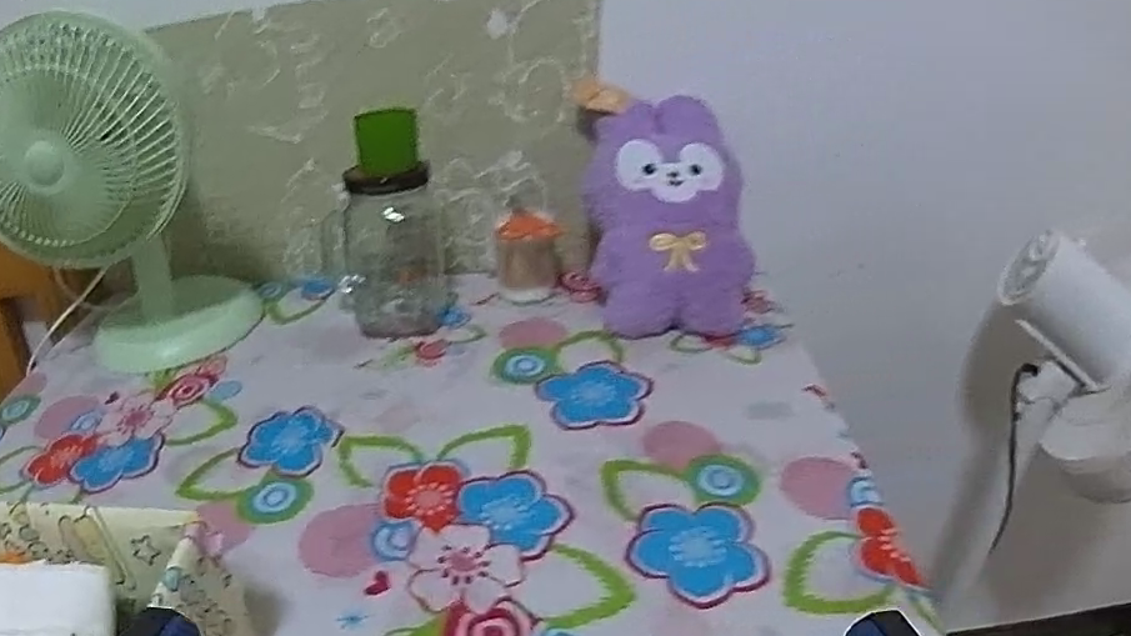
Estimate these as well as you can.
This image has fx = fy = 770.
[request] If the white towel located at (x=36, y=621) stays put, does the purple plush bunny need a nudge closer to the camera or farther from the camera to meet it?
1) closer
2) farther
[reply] 1
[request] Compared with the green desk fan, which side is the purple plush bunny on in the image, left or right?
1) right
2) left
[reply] 1
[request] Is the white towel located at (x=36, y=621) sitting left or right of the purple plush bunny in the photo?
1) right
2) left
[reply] 2
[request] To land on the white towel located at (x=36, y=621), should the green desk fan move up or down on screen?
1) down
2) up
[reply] 1
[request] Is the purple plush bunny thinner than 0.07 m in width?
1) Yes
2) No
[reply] 2
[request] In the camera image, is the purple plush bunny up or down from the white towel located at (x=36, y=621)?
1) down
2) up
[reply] 2
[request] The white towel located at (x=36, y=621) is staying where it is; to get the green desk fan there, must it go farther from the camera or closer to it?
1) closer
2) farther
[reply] 1
